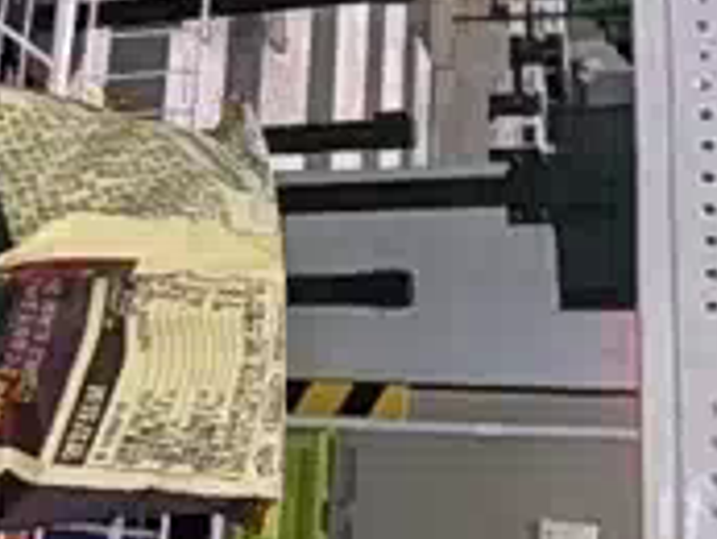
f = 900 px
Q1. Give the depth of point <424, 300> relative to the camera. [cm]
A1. 224.7

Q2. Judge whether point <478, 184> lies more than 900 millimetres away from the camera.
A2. Yes.

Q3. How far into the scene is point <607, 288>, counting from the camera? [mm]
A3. 1475

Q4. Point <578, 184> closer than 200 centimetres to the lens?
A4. Yes.

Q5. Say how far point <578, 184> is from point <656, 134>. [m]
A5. 0.928

